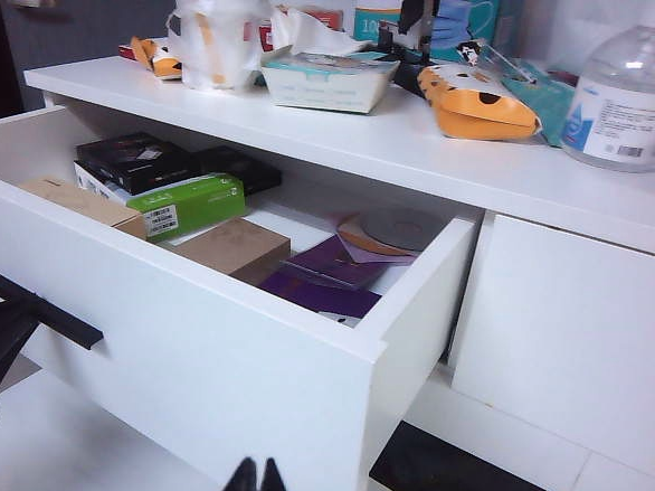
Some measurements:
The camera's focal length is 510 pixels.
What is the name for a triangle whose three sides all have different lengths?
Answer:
It is called a scalene triangle.
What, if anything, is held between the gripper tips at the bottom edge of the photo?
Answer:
The gripper tips at the bottom edge aren't holding anything.
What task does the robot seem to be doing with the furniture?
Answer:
Opening or closing a drawer
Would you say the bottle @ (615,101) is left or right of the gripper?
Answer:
right
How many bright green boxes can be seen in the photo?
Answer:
There is one bright green box.
